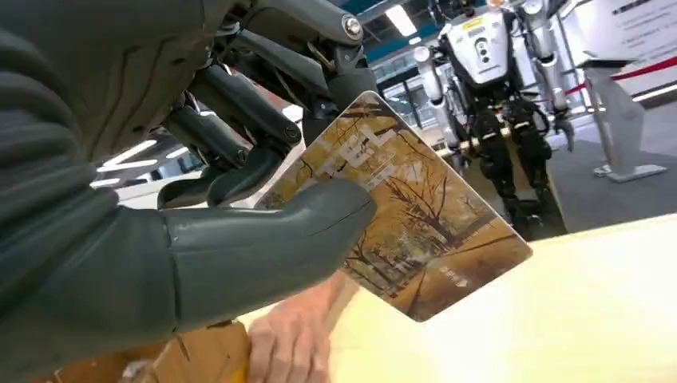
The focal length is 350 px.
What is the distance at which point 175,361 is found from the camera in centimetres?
22.0

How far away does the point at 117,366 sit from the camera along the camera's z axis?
0.290 metres

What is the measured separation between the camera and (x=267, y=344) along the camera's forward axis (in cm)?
27.5

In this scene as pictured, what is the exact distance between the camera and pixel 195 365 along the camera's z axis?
0.759 ft

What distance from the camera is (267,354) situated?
0.270m

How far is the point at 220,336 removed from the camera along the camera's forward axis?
0.839 feet

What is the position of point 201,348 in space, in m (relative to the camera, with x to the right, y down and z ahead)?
(-0.101, 0.105, 0.239)

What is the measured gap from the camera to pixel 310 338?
11.98 inches

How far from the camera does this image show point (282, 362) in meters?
0.267
